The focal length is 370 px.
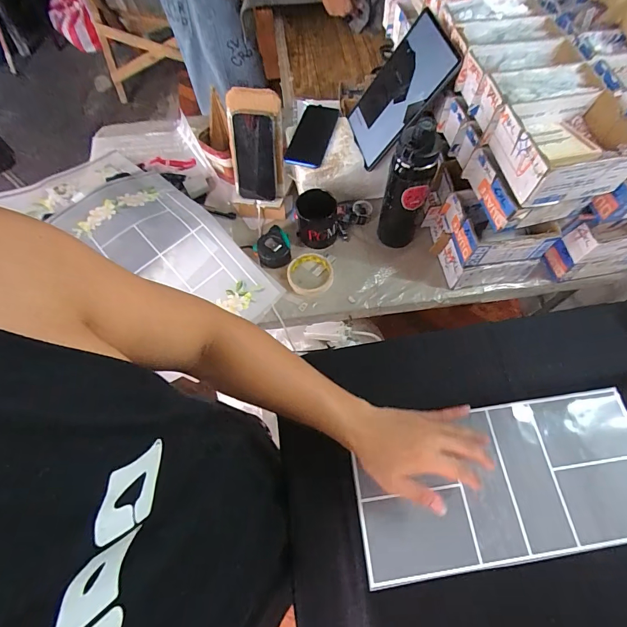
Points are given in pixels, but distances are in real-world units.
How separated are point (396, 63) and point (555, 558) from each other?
0.878m

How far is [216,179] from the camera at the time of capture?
3.059 ft

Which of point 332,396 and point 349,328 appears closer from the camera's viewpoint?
point 332,396

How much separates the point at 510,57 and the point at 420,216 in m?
0.309

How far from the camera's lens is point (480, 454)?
0.455 meters

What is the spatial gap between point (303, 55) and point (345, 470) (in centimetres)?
121.9

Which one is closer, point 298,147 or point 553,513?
point 553,513

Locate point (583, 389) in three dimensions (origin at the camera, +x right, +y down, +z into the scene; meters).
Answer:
(0.397, 0.110, 0.528)

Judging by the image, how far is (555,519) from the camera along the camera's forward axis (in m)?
0.468

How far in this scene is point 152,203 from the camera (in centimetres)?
80.8

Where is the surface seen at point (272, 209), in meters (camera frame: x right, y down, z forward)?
(-0.088, -0.234, 0.827)

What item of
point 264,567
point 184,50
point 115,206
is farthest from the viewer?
point 184,50

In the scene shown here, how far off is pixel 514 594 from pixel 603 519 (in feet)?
0.496

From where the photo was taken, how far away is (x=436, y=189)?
752 mm

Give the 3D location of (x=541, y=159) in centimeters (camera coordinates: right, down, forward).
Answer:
(30.5, -20.6, 47.0)

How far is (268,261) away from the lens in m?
0.787

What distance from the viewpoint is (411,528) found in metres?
0.468

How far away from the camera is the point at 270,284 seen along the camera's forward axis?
0.762 meters

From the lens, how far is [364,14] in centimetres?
119.2

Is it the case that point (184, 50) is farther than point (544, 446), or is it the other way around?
point (184, 50)

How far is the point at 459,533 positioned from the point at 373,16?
146.1cm

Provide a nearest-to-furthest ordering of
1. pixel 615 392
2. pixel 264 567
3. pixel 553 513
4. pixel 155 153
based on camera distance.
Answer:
pixel 264 567, pixel 553 513, pixel 615 392, pixel 155 153

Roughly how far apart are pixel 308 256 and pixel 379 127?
30.5 centimetres
